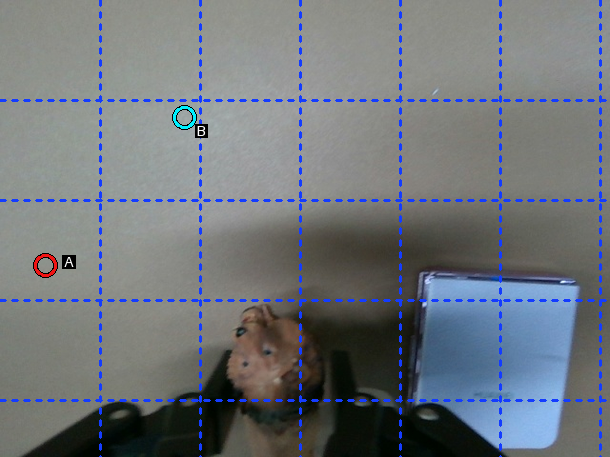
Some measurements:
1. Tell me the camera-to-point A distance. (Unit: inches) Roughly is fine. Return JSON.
{"answer_in": 7}
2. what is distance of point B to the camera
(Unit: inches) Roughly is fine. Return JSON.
{"answer_in": 7}
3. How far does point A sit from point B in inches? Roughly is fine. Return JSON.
{"answer_in": 4}
